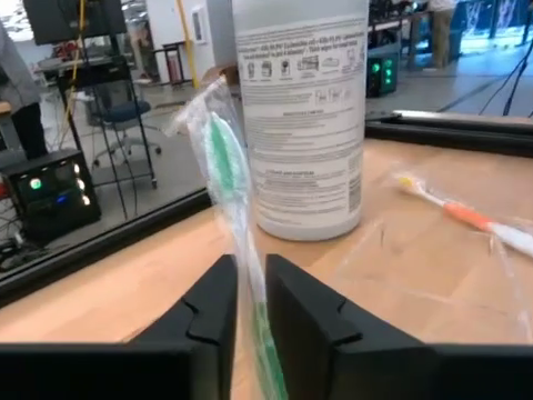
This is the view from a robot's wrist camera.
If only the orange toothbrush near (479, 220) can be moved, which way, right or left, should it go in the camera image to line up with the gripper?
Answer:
left
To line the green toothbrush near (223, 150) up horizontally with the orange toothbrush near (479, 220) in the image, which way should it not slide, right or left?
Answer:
left
